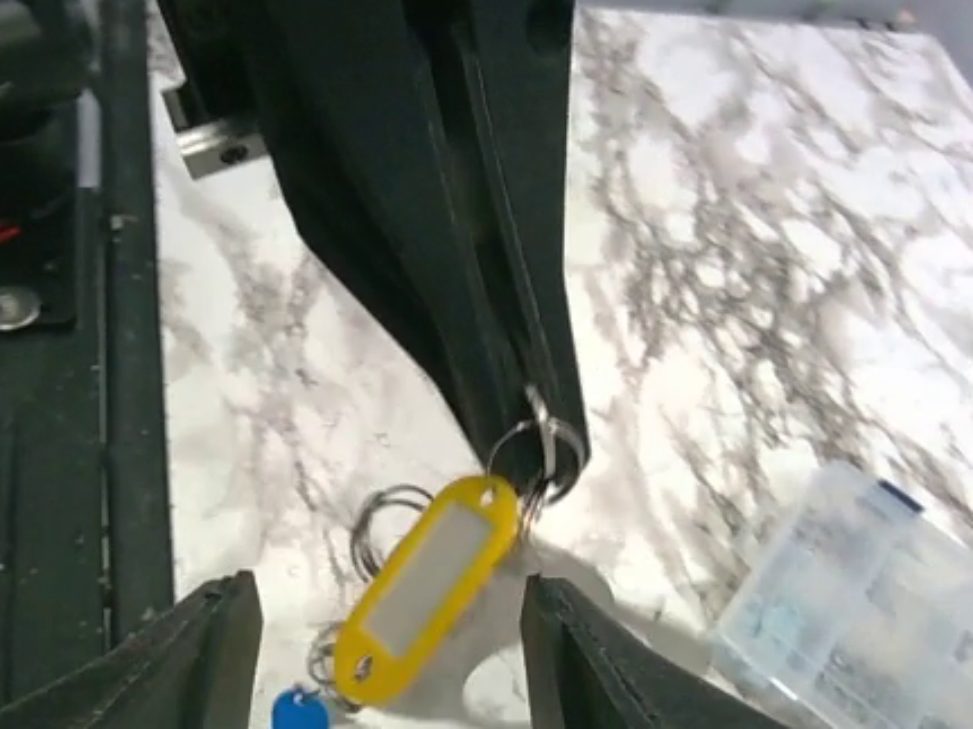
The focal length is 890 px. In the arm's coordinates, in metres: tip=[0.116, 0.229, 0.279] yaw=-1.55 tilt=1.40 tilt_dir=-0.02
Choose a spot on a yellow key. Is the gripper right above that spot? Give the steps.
Yellow key: at (450, 554)
Where the gripper would land: (377, 630)
Gap right in the picture ≈ 0.011 m
Gap up in the picture ≈ 0.012 m
Picture right, in the arm's axes = (cos(yaw), sin(yaw)) = (cos(-1.55), sin(-1.55)) = (0.021, -1.000)
Picture up, in the arm's axes = (-sin(yaw), cos(yaw)) = (1.000, 0.021)
Move = gap right × picture right + gap up × picture up = 0.011 × (0.021, -1.000) + 0.012 × (1.000, 0.021) = (0.012, -0.011) m
Goal = tip + move = (0.116, 0.229) + (0.012, -0.011) = (0.128, 0.218) m
Length of the move = √(0.012² + (-0.011)²) = 0.016 m
Lined up (within 0.02 m)? 0.016 < 0.02, so yes
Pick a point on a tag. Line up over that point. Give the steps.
Tag: at (299, 714)
Where the gripper would land: (377, 630)
Gap right in the picture ≈ -0.006 m
Gap up in the picture ≈ 0.028 m (as if seen from straight overhead; perspective puts the point's pixel below the landing spot)
Picture right, in the arm's axes = (cos(yaw), sin(yaw)) = (cos(-1.55), sin(-1.55)) = (0.021, -1.000)
Picture up, in the arm's axes = (-sin(yaw), cos(yaw)) = (1.000, 0.021)
Move = gap right × picture right + gap up × picture up = -0.006 × (0.021, -1.000) + 0.028 × (1.000, 0.021) = (0.028, 0.007) m
Goal = tip + move = (0.116, 0.229) + (0.028, 0.007) = (0.144, 0.236) m
Length of the move = √(0.028² + 0.007²) = 0.029 m
Lined up to begin with (within 0.02 m)? 0.029 ≥ 0.02, so no
